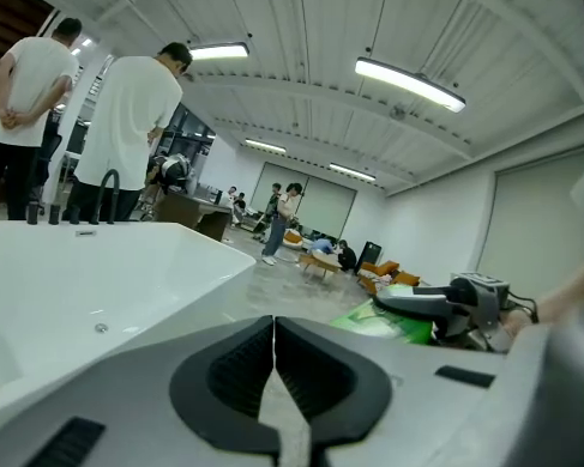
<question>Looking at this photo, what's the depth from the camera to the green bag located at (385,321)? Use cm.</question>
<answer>18.1 centimetres.</answer>
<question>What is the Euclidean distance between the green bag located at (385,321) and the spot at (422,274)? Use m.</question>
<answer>3.680 metres.</answer>
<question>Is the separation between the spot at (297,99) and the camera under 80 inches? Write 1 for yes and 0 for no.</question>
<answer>0</answer>
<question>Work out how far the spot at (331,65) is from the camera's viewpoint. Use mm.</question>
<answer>1788 millimetres.</answer>
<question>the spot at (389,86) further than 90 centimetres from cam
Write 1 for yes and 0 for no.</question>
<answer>1</answer>
